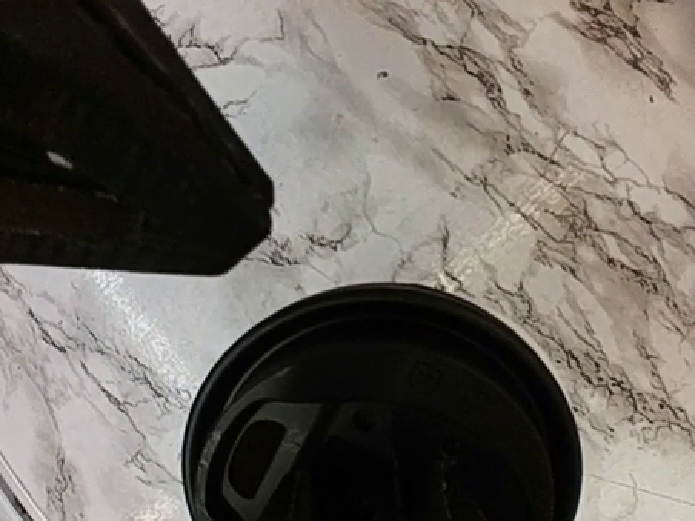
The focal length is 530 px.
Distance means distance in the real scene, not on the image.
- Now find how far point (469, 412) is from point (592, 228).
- 6 inches.
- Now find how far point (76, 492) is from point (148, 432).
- 2 inches.
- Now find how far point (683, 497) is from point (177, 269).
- 10 inches.
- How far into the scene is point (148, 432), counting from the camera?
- 9 inches.
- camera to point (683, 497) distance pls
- 8 inches.
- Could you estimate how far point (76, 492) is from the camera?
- 9 inches.
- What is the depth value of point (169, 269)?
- 3 inches.
